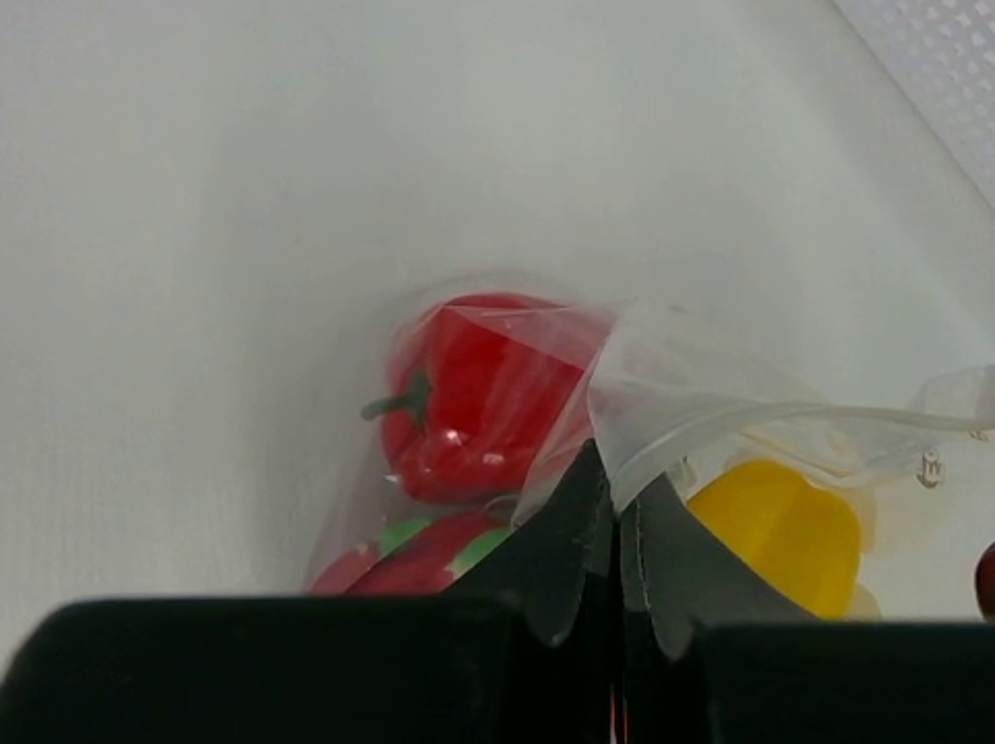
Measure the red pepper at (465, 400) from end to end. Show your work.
Actual size ≈ 9.1 cm
Edge pixels: (412, 497), (523, 296)
Size in the image = √((523 − 412)² + (497 − 296)²) = 230 px
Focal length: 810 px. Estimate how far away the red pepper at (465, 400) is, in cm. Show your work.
Distance from the camera = focal length × actual size ÷ size in the image = 810 × 9.1 ÷ 230 = 32.0 cm
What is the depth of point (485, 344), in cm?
29.5
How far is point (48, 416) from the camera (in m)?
0.276
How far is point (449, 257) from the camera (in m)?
0.336
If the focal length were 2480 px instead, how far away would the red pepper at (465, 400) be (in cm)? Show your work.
Distance from the camera = focal length × actual size ÷ size in the image = 2480 × 9.1 ÷ 230 = 98.1 cm
